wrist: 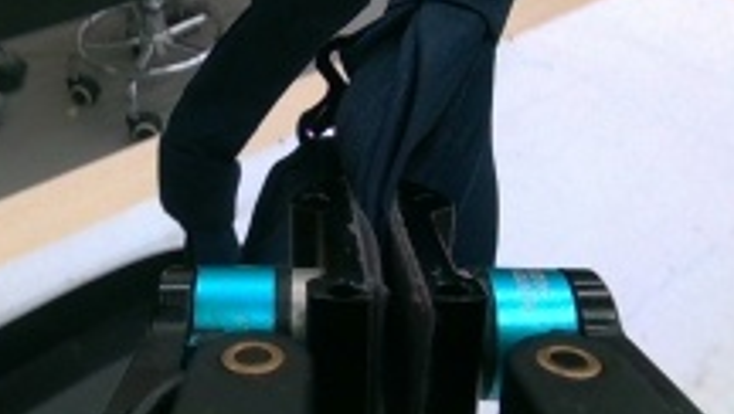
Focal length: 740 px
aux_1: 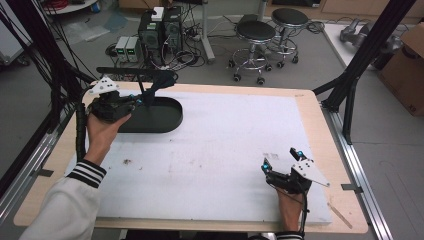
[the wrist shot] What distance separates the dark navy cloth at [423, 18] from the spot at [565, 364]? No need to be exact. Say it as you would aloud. five centimetres
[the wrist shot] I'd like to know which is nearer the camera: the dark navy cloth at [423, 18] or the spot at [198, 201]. the dark navy cloth at [423, 18]
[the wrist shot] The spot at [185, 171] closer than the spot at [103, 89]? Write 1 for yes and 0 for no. 1
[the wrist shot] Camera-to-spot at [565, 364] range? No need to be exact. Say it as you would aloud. seven centimetres
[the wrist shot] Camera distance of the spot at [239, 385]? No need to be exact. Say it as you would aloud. seven centimetres
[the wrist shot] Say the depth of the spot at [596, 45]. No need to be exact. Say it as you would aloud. fifty-four centimetres
